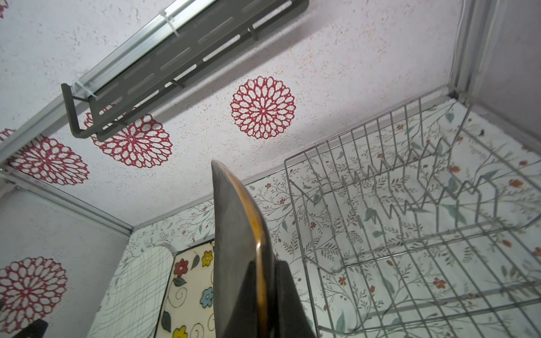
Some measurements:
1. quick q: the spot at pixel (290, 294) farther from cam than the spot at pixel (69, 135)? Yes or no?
No
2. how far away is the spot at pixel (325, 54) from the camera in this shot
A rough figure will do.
42 centimetres
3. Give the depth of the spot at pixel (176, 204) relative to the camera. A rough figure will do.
73 centimetres
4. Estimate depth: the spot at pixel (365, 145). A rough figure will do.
49 centimetres
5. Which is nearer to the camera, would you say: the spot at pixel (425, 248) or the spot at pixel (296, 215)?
The spot at pixel (425, 248)
